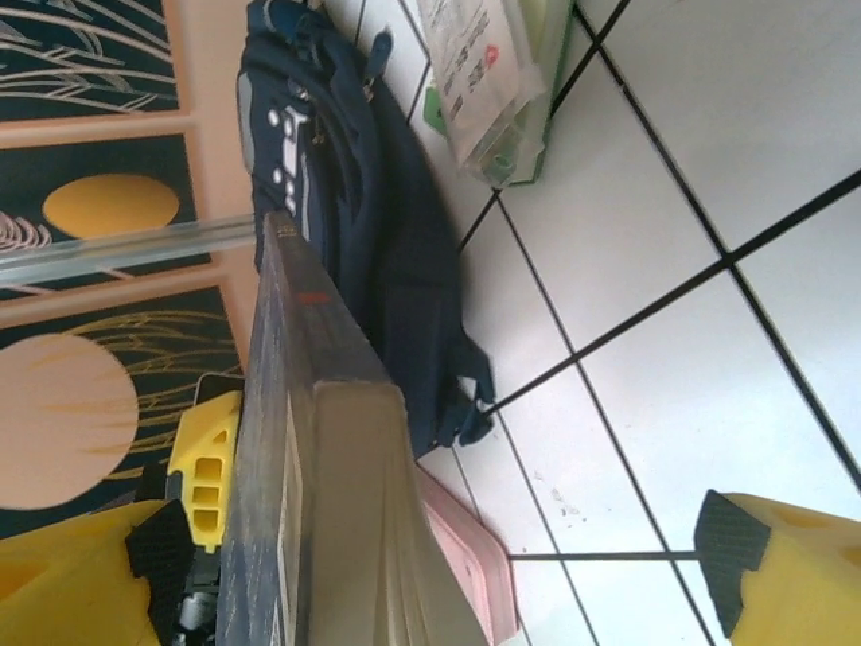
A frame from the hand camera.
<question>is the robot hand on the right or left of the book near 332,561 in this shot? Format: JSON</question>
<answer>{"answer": "right"}</answer>
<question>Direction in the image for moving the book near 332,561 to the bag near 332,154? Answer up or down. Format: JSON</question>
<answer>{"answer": "up"}</answer>
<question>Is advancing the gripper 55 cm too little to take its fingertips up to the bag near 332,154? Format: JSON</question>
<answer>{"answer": false}</answer>
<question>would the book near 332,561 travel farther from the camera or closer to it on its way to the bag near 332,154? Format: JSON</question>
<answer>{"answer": "farther"}</answer>
